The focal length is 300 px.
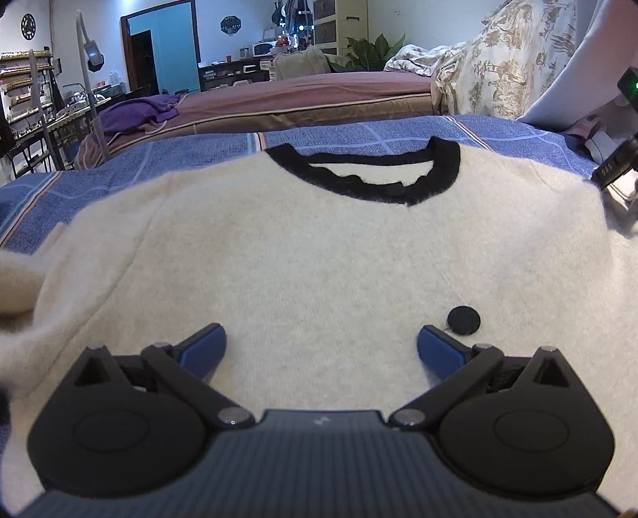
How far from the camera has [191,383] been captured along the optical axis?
71 millimetres

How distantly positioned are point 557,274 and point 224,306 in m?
0.209

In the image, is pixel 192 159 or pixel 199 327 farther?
pixel 192 159

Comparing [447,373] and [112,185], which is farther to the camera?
[112,185]

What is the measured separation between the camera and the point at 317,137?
0.372m

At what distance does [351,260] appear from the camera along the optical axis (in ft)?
0.581

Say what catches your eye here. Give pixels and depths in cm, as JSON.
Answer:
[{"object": "cream sweater", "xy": [318, 247], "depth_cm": 18.6}, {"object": "purple cloth", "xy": [136, 114], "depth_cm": 66.6}, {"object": "blue checked bedspread", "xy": [116, 166], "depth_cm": 33.2}, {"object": "black collar", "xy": [372, 191], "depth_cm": 24.5}, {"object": "brown-covered bed", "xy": [318, 93], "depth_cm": 81.0}, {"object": "floral quilt", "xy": [499, 65], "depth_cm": 66.4}]

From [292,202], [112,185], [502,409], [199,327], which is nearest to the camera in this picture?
[502,409]

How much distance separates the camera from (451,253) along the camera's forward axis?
0.595 ft

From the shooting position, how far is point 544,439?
0.134ft

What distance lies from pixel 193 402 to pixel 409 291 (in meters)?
0.125

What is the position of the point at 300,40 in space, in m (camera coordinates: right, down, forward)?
(-0.238, -2.721, 3.013)

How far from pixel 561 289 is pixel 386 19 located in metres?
2.479

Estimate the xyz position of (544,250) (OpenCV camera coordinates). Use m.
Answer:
(0.160, -0.005, 0.169)

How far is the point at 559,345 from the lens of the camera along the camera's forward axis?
0.119 m

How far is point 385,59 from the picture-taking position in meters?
1.762

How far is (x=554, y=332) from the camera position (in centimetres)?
12.6

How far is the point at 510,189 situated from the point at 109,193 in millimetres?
442
